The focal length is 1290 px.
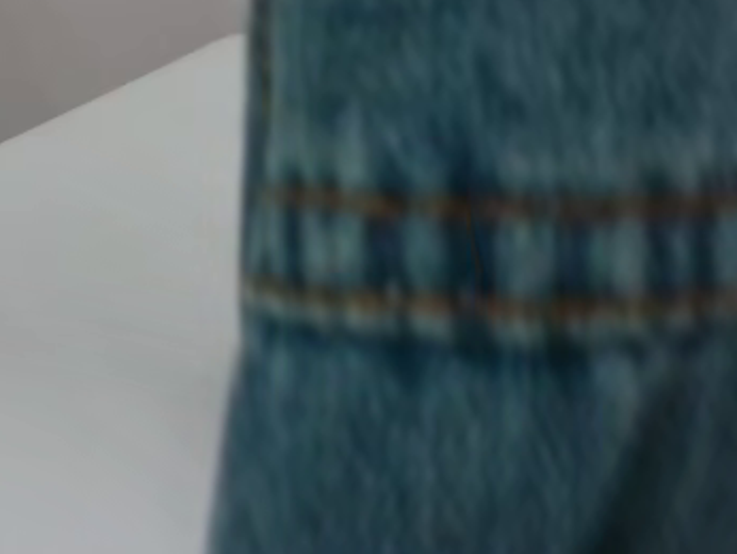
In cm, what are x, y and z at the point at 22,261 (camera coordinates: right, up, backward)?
(-15.1, 0.7, -55.9)

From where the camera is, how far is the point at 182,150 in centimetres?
62.0

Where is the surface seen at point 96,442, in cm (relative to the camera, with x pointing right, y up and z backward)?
(-9.1, -5.5, -43.2)

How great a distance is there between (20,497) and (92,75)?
52.3 cm

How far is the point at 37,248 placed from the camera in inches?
22.28

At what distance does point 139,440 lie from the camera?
42.8 centimetres

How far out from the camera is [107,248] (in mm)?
551

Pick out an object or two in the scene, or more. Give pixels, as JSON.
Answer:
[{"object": "raised denim", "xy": [544, 239]}]

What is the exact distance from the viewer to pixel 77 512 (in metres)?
0.403

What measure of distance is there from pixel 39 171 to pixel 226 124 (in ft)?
0.317

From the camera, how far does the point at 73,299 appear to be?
0.519 meters

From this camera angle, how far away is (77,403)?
1.488ft

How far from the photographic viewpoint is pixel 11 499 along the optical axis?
0.416m
